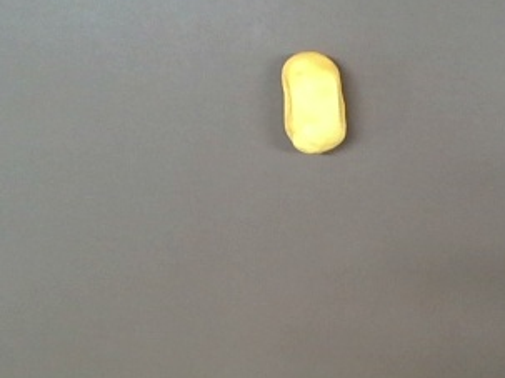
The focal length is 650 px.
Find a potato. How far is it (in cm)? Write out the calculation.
Position in the image: (315, 104)
Endpoints: (311, 51), (317, 154)
Size in pixels = sqrt((317 - 311)^2 + (154 - 51)^2) = 103 px
Physical size: about 9.4 cm
Depth = focal length * physical size / size in pixels = 650 * 9.4 / 103 = 59.3 cm
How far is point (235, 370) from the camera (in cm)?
69.4
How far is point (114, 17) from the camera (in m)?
0.615
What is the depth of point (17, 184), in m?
0.658
